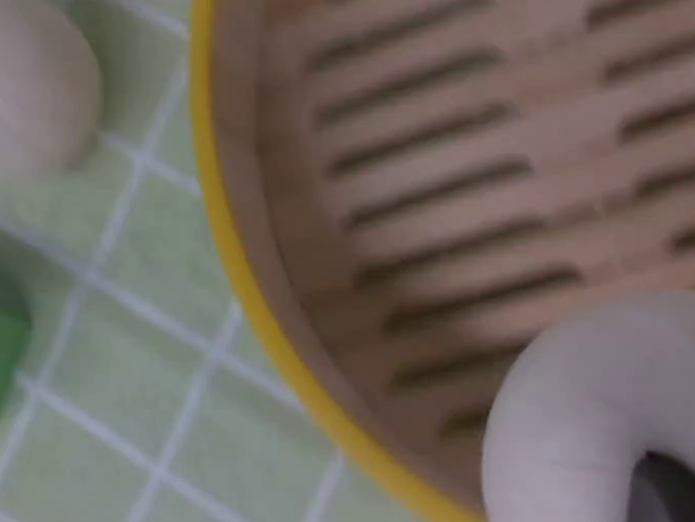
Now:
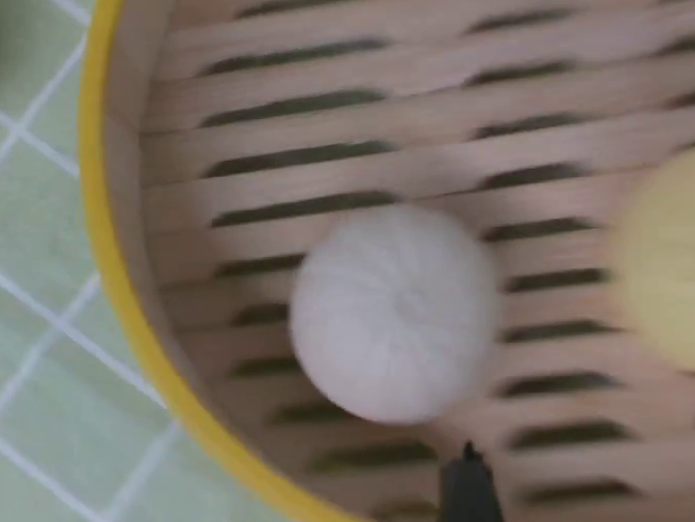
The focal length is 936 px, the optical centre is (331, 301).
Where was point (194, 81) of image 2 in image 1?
[300, 79]
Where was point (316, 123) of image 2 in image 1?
[443, 99]
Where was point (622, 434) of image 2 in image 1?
out of view
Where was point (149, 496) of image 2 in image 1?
[332, 514]
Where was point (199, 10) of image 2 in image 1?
[298, 3]
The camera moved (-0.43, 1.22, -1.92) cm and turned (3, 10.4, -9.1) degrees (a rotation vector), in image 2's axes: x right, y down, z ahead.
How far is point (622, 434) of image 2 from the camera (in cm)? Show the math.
In image 1: out of view, so can't triangulate
Depth: about 24.6 cm
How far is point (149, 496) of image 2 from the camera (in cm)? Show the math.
In image 1: (332, 514)
Lens distortion: small
Without the rotation = (332, 514) rotated by (-3, -10.4, 9.1) degrees = (121, 555)
Shift in y = 555 - 496 = 59 px
Pixels from centre = 555 - 301 = 254 px
Depth = (focal length * move down - pixels from centre * move ahead) / shift = (936 * 1.22 - 254 * (-1.92)) / 59 = (1141.92 - (-487.68)) / 59 = 1629.6 / 59 = 27.6 cm
